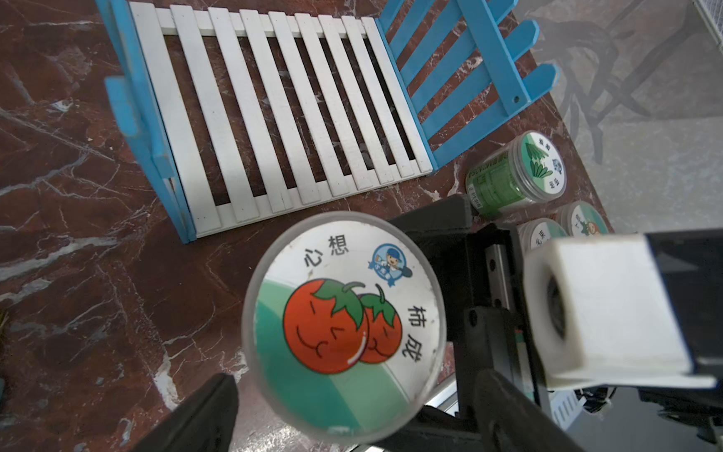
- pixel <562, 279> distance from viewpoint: 73 millimeters
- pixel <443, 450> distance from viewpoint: 114 millimeters
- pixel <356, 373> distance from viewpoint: 105 millimeters
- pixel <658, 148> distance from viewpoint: 518 millimeters
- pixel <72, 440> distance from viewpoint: 180 millimeters
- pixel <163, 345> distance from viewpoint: 213 millimeters
